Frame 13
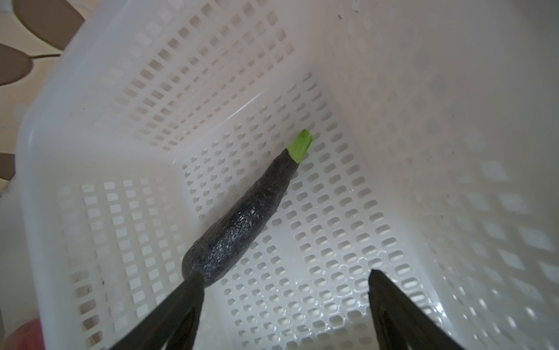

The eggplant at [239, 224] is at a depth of 158 millimeters.
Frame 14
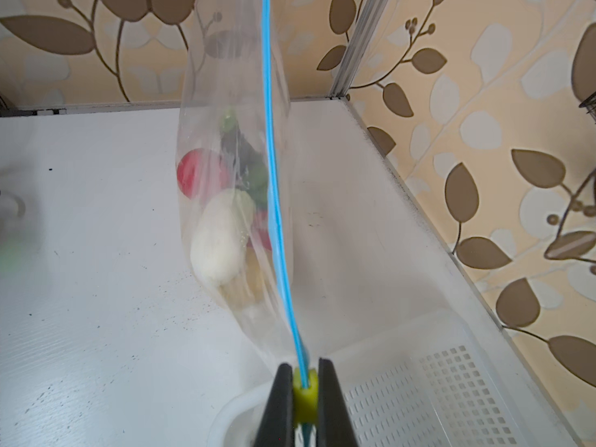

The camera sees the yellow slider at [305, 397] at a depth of 84 millimeters.
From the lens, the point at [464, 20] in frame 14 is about 491 millimeters away.
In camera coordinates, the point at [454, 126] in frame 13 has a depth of 70 millimeters.
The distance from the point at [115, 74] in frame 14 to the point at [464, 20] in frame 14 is 660 millimeters.
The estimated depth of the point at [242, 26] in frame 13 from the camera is 131 millimeters.
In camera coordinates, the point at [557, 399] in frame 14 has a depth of 488 millimeters.
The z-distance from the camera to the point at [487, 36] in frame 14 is 465 millimeters.
